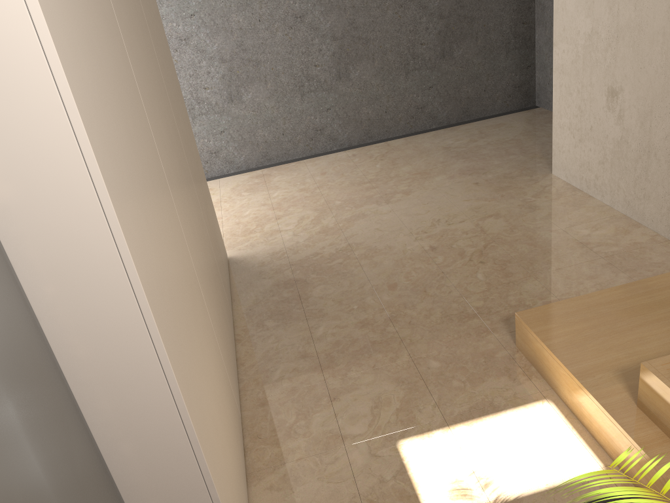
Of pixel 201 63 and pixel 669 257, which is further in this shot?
pixel 201 63

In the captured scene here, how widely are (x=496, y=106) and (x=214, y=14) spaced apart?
280cm

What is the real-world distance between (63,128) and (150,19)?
1786 millimetres

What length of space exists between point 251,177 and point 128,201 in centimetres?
400

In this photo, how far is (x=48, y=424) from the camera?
1046 millimetres

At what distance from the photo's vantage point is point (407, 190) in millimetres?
4364

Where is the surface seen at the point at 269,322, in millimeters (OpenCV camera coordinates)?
(-343, 374, 3056)

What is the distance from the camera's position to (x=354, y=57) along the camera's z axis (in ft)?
17.2

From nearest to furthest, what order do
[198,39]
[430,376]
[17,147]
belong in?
[17,147] < [430,376] < [198,39]

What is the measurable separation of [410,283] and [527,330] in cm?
88

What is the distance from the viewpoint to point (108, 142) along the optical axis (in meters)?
1.24

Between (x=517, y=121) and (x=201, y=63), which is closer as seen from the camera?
(x=201, y=63)

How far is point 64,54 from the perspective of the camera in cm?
106

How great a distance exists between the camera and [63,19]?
1108 millimetres

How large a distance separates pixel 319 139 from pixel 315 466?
3.83m

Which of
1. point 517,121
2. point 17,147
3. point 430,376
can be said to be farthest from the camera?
point 517,121

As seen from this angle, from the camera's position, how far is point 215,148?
533 centimetres

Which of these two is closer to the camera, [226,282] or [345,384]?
[345,384]

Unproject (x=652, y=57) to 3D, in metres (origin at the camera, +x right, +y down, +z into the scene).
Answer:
(1.61, -0.98, 2.94)

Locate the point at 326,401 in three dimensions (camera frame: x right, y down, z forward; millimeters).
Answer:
(-37, 630, 2447)

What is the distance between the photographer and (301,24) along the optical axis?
5.03 m

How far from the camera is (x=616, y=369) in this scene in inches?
82.1

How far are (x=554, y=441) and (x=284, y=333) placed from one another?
1381 mm
